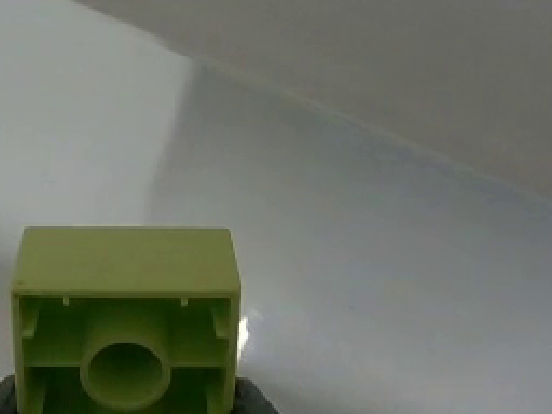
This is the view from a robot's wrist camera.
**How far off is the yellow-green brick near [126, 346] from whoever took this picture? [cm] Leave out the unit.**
12.2

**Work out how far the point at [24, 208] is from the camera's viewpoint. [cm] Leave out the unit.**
19.7

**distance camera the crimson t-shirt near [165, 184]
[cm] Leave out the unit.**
no crimson t-shirt in view

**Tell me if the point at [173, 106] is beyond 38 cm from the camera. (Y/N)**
N

